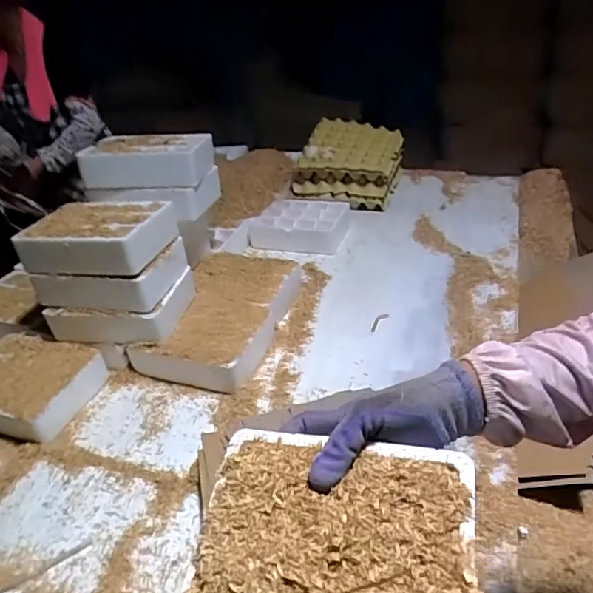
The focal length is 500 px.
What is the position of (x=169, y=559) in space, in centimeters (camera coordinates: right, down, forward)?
(-17.0, 35.2, 66.5)

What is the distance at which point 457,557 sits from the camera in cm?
29.7

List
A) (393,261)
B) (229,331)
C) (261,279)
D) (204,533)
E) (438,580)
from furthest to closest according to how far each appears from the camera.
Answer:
(393,261) → (261,279) → (229,331) → (204,533) → (438,580)

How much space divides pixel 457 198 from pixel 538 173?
0.853 feet

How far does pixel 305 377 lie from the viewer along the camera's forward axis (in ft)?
3.014

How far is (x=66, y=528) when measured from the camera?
71.3cm

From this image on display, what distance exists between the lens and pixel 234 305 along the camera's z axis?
0.994 meters

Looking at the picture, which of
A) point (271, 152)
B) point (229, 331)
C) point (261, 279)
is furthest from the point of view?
point (271, 152)

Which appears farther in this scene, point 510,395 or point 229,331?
point 229,331

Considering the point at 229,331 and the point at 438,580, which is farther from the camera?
the point at 229,331

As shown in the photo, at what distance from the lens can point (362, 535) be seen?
0.313m

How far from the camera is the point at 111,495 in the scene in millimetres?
751

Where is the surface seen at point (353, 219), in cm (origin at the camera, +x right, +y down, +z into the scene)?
(16.0, -21.5, 138.2)

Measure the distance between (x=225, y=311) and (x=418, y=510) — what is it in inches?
27.69

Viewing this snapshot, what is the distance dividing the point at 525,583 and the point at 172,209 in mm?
833

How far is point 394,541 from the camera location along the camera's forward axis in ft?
1.017

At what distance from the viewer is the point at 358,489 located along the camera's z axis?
338mm

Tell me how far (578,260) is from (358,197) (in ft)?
1.923

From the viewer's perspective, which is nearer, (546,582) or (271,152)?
(546,582)

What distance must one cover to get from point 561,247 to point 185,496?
1098 millimetres

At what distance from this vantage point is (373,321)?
3.417 ft

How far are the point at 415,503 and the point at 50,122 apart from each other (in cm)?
157.1

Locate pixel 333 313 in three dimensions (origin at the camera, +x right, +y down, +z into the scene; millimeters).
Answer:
(80, 36, 1078)
